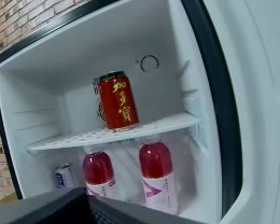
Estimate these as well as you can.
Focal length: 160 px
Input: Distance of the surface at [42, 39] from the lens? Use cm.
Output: approximately 23 cm
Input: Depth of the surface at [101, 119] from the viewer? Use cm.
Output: approximately 44 cm
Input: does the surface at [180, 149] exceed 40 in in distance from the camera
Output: no
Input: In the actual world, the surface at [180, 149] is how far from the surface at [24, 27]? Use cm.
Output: approximately 91 cm
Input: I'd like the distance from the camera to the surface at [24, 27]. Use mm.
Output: approximately 651 mm
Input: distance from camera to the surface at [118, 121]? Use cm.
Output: approximately 30 cm
